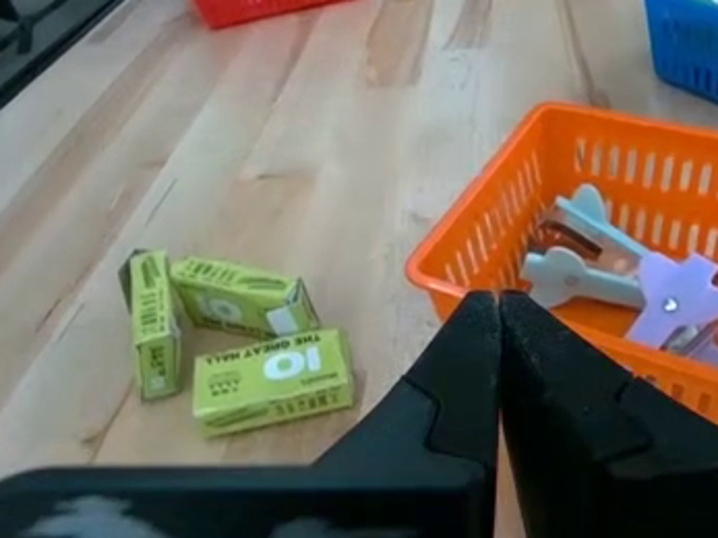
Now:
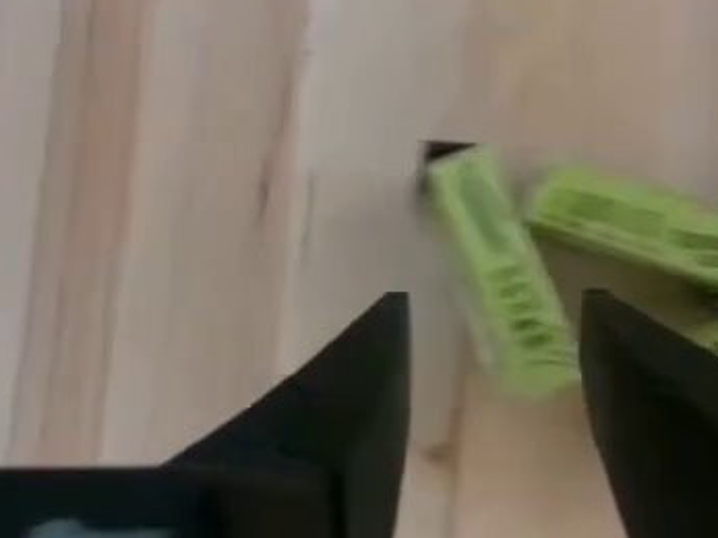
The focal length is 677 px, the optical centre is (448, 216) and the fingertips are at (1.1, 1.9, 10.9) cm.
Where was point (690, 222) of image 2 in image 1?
[252, 273]
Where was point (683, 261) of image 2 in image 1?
[240, 288]
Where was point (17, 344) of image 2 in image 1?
out of view
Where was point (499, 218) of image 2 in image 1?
[154, 275]
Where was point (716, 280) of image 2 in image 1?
[255, 295]
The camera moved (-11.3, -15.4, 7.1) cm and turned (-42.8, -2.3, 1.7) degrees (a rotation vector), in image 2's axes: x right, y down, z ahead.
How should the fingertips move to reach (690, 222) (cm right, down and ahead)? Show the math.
In image 1: (252, 273)
Lens distortion: small
Corrected for the turn = (252, 273) rotated by (42.8, 2.3, -1.7) degrees = (229, -301)
Parallax in y = -301 − 222 = -523 px
Pixels from centre = -301 − 216 = -517 px
Depth = (focal length × move down − pixels from centre × move ahead) / parallax = (677 × (-15.4) − (-517) × 7.1) / (-523) = (-10425.8 − (-3670.7)) / (-523) = -6755.1 / (-523) = 12.9 cm
Right of the camera = (x − centre x) × depth / focal length = (690 − 448) × 12.9 / 677 = 4.6 cm
Down from the camera = (y − centre y) × depth / focal length = (222 − 216) × 12.9 / 677 = 0.1 cm
Offset = (right, down, depth) − fingertips = (4.6, 0.1, 12.9) − (1.1, 1.9, 10.9) = (3.5, -1.8, 2.0) cm
Between the fingers? no
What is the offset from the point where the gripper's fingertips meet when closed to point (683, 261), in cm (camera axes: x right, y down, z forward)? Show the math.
In image 1: (240, 288)
Lens distortion: small
Corrected for the turn = (240, 288) rotated by (42.8, 2.3, -1.7) degrees = (220, -278)
Parallax in y = -278 − 261 = -539 px
Pixels from centre = -278 − 216 = -494 px
Depth = (focal length × move down − pixels from centre × move ahead) / parallax = (677 × (-15.4) − (-494) × 7.1) / (-539) = (-10425.8 − (-3507.4)) / (-539) = -6918.4 / (-539) = 12.8 cm
Right of the camera = (x − centre x) × depth / focal length = (683 − 448) × 12.8 / 677 = 4.4 cm
Down from the camera = (y − centre y) × depth / focal length = (261 − 216) × 12.8 / 677 = 0.9 cm
Offset = (right, down, depth) − fingertips = (4.4, 0.9, 12.8) − (1.1, 1.9, 10.9) = (3.3, -1.0, 1.9) cm
Between the fingers? no
